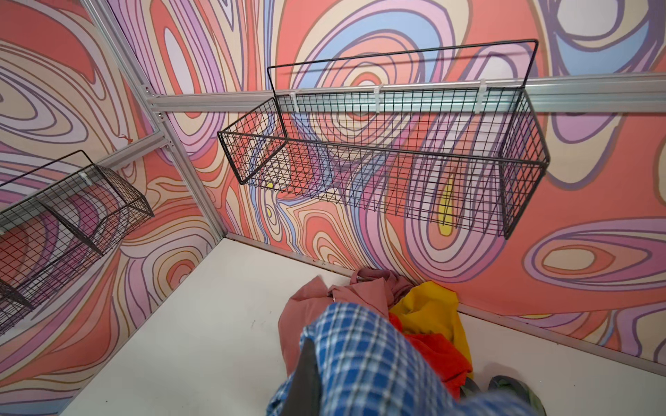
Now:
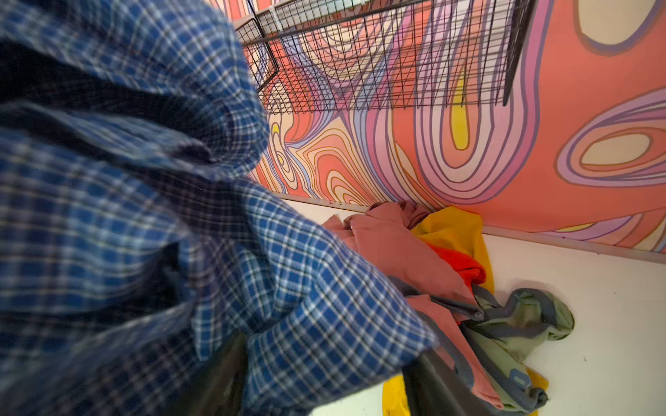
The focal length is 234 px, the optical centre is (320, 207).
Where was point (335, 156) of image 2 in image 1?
[325, 219]
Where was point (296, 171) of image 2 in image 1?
[283, 225]
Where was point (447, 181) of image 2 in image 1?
[429, 259]
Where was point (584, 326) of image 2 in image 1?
out of view
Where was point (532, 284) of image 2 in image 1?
[506, 370]
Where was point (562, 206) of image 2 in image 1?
[526, 296]
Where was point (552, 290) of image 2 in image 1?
[523, 378]
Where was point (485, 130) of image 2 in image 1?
[467, 224]
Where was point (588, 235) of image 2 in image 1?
[547, 323]
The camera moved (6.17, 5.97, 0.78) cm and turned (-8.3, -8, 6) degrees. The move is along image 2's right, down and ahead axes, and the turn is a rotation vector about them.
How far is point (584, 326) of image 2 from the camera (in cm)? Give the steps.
Match in image 1: out of view, so can't triangulate
Estimated depth ≈ 36.3 cm
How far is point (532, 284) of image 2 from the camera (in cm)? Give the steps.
Match in image 1: (506, 370)
Lens distortion: small, but non-square pixels can throw off triangulation
Estimated depth ≈ 42.0 cm
